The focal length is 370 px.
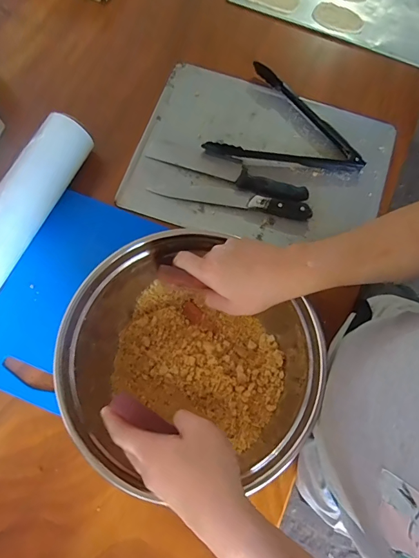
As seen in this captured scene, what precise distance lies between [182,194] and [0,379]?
42.3 centimetres

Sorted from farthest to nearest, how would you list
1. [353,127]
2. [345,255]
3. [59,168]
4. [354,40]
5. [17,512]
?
1. [354,40]
2. [353,127]
3. [59,168]
4. [17,512]
5. [345,255]

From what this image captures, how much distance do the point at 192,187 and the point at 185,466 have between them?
487 millimetres

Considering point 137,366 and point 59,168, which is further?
point 59,168

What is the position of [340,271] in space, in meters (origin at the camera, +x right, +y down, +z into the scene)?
(0.127, -0.007, 0.354)

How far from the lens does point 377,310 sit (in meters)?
0.59

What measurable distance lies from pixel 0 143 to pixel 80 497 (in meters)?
0.63

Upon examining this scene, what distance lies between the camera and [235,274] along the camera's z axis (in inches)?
14.72

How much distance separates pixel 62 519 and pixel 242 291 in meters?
0.43

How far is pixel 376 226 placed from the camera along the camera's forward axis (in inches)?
14.20

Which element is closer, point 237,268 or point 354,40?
point 237,268

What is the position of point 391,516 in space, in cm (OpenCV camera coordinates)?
(13.3, 17.4, 26.8)

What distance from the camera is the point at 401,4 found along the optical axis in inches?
32.47

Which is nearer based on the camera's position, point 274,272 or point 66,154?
point 274,272

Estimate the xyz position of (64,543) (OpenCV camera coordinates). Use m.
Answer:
(-0.201, 0.368, 0.508)

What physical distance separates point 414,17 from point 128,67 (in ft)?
2.16

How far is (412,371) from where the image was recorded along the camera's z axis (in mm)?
301

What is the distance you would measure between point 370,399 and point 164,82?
2.239ft

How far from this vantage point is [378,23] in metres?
0.81

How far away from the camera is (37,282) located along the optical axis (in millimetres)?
599

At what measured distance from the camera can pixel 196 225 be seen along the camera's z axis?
25.37 inches

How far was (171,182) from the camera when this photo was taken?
663 millimetres

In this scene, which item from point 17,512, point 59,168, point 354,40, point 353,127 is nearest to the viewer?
point 17,512
